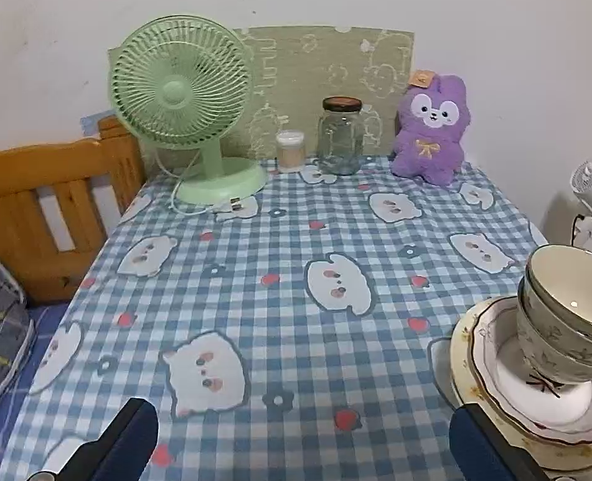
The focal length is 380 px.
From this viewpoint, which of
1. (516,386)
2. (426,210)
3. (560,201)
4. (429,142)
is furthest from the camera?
(560,201)

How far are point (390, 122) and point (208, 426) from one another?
676 millimetres

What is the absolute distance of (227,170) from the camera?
0.710 m

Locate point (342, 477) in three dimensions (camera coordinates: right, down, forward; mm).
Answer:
(37, 187, 260)

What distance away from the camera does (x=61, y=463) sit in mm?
259

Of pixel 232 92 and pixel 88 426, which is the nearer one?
pixel 88 426

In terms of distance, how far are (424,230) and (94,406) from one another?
1.630 ft

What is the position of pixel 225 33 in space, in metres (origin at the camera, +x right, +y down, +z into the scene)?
(-0.096, -0.290, 0.469)

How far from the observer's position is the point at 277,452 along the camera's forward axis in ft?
0.926

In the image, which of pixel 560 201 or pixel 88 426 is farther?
pixel 560 201

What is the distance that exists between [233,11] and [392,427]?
2.338 ft

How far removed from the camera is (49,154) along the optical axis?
0.715 metres

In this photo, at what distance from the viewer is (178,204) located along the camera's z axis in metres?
0.651

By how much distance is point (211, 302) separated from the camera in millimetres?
442

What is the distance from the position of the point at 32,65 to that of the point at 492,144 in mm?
1034

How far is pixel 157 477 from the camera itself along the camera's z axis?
0.847 feet

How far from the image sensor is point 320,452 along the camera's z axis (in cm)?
28.0

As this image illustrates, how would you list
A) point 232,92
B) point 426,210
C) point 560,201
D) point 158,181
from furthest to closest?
point 560,201 > point 158,181 > point 426,210 > point 232,92

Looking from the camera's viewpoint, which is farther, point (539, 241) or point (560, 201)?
point (560, 201)

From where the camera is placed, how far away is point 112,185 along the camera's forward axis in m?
0.767

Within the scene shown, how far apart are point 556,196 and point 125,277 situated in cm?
101.2

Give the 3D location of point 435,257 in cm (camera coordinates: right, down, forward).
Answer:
(19.0, 2.0, 49.8)

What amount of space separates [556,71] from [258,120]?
0.688m
